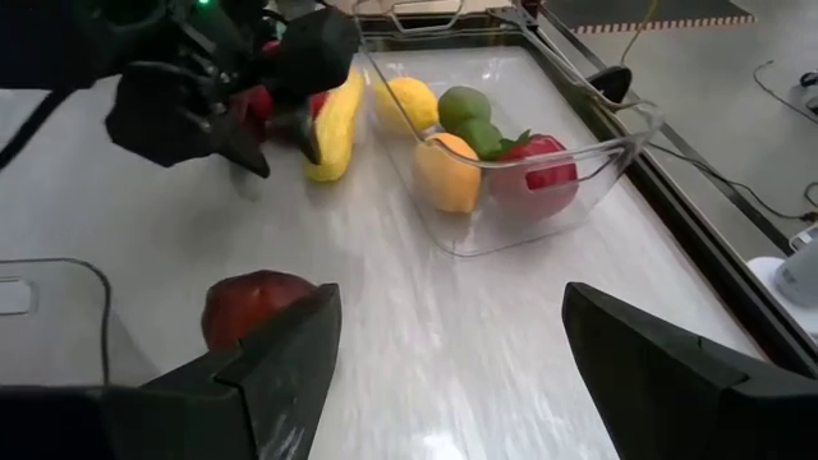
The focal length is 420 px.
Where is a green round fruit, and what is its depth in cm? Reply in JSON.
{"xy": [464, 104], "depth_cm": 41.1}
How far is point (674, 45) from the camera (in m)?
2.749
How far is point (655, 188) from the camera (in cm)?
38.7
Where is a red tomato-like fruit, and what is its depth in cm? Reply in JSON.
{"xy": [534, 189], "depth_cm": 28.9}
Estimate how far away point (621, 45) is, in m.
2.707
